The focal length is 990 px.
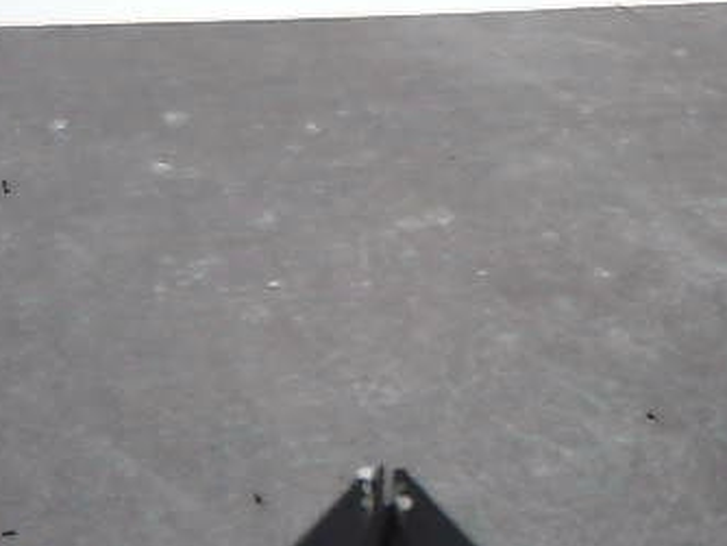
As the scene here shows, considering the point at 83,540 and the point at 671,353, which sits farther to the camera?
the point at 671,353

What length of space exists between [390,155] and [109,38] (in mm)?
273

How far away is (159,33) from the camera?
2.410 feet

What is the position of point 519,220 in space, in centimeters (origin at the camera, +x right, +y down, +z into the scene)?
(7.8, -2.6, 49.2)

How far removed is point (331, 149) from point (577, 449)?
277 millimetres

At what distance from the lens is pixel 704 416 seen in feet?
1.169

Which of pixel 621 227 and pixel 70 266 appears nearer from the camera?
pixel 70 266

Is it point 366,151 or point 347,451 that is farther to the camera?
point 366,151

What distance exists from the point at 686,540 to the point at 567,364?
9.6cm

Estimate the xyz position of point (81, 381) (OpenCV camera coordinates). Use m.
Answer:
(-0.102, 0.039, 0.359)

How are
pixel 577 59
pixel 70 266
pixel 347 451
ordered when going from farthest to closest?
pixel 577 59
pixel 70 266
pixel 347 451

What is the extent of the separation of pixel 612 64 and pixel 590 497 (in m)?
0.481

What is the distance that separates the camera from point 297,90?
2.114 ft

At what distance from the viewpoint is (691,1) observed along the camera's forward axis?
2.935 ft

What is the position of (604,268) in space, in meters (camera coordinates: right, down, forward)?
(0.110, -0.002, 0.451)

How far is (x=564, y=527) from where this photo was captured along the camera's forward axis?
30.3cm

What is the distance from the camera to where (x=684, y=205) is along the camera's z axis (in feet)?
1.697

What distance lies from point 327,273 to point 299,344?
6.0 cm

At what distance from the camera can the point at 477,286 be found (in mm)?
433

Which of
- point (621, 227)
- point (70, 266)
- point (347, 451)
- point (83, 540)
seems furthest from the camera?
point (621, 227)

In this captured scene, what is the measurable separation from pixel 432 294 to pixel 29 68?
1.197 ft

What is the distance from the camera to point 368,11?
31.99 inches

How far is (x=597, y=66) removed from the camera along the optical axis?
71.9cm
